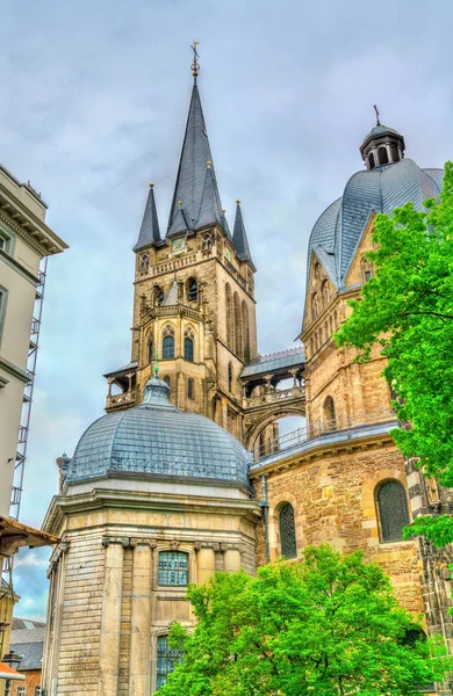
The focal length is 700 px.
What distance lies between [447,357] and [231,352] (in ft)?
164

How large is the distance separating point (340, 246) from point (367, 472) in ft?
52.5

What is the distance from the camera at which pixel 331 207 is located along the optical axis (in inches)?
1682

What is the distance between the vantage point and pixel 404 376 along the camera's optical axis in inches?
574

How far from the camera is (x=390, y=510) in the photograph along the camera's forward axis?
86.3 feet

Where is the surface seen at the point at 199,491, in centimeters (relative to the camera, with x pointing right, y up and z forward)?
(-113, -596, 2922)

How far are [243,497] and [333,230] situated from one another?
18.2 m

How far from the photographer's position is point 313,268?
41719 millimetres

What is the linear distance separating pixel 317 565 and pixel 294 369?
42267 millimetres

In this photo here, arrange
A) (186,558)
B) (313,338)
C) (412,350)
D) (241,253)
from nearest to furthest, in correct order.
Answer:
1. (412,350)
2. (186,558)
3. (313,338)
4. (241,253)

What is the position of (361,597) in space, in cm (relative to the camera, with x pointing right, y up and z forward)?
(323, -598, 1680)

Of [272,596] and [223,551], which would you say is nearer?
[272,596]

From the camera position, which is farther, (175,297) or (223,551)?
(175,297)

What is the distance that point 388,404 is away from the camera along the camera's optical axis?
33.6m

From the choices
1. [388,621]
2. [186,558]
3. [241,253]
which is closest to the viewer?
[388,621]

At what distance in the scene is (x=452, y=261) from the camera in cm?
1336

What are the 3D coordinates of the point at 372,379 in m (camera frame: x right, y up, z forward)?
(7.14, -1.57, 34.47)

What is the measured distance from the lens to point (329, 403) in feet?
126

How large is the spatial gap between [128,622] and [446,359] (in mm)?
17652

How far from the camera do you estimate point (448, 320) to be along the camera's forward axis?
13.6m

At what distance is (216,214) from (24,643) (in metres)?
46.7

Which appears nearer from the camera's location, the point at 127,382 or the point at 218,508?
the point at 218,508

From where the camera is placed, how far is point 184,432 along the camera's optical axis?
32062mm
